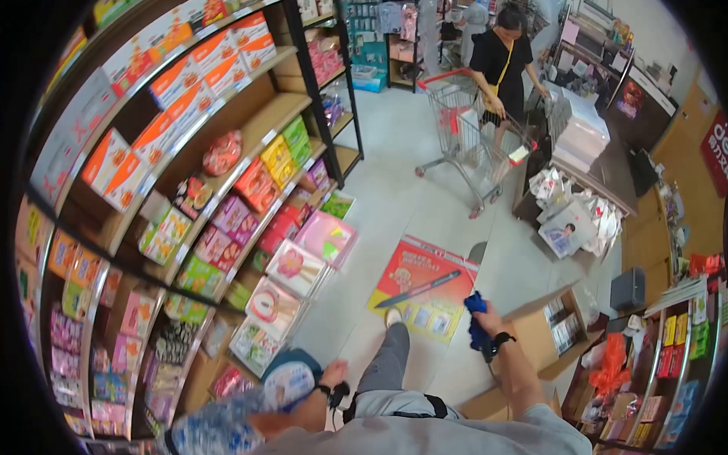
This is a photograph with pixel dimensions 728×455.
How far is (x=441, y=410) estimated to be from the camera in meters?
0.41

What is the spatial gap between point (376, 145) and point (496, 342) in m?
1.83

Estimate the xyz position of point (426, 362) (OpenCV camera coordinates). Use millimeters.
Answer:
(359, 797, 1211)

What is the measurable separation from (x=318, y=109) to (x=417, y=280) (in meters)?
1.16

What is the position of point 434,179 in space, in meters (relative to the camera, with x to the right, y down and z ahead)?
(0.521, -0.356, 1.691)

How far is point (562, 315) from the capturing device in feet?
2.90

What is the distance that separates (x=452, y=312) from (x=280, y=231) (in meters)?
1.17

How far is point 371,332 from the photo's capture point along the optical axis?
127.8 cm

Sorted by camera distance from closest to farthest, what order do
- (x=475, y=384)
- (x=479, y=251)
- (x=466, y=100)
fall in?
(x=475, y=384)
(x=466, y=100)
(x=479, y=251)

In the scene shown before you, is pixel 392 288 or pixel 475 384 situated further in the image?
pixel 392 288

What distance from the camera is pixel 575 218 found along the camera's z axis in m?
0.98

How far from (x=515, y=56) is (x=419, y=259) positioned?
4.676 ft

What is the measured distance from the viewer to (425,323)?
130.8cm

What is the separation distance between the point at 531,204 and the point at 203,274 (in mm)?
1940

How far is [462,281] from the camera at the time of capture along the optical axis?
4.546 ft

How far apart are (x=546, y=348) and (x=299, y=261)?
1.41 metres

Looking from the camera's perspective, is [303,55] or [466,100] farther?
[466,100]

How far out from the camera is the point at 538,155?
1.47 meters

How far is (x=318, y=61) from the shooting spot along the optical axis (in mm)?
968

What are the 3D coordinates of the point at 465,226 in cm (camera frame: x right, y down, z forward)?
(69.4, -1.2, 152.5)

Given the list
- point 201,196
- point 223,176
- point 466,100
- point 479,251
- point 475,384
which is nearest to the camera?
point 201,196

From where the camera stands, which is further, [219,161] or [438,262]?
[438,262]

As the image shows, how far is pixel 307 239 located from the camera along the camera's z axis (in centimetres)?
150.9
